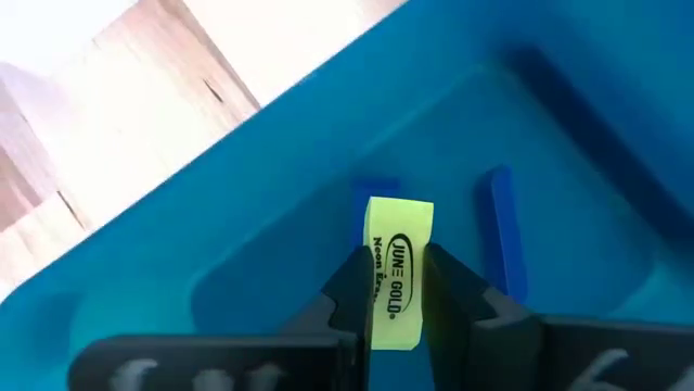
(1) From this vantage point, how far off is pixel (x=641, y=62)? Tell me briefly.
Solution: Roughly 9.8 centimeters from the viewpoint.
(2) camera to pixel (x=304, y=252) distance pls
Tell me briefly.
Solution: Approximately 14.5 centimeters.
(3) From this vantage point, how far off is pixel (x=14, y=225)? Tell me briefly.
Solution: Its depth is about 15.4 centimeters.
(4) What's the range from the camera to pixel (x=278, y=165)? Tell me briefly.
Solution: About 11.9 centimeters.
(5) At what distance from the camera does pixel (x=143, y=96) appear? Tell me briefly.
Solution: I'd say 15.7 centimeters.
